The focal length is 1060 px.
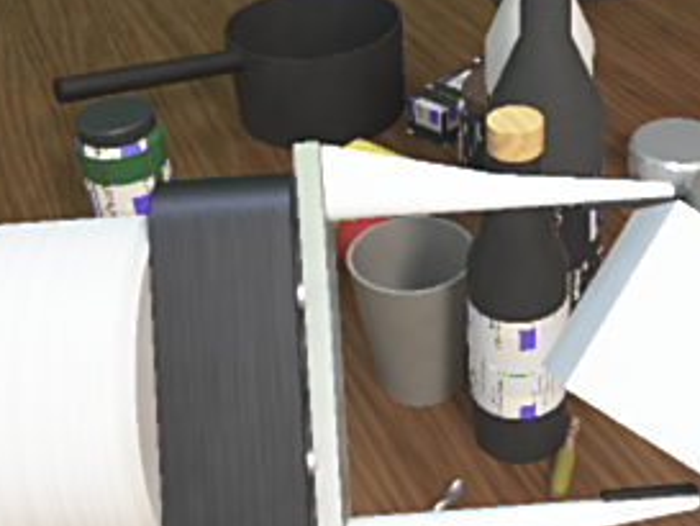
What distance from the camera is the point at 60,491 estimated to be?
0.682ft

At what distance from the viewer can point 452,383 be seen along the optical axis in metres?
0.72

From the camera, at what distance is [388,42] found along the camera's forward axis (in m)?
0.97

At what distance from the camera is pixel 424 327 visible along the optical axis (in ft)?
2.19

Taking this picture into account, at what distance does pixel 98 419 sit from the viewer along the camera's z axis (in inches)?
8.03

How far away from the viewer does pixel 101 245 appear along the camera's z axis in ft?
0.72

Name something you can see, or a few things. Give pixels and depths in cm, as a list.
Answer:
- pot [291, 88]: 96.0 cm
- can [675, 152]: 87.3 cm
- cup [414, 319]: 66.2 cm

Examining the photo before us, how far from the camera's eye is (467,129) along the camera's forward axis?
86.8cm

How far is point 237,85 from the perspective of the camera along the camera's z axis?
1.01 meters
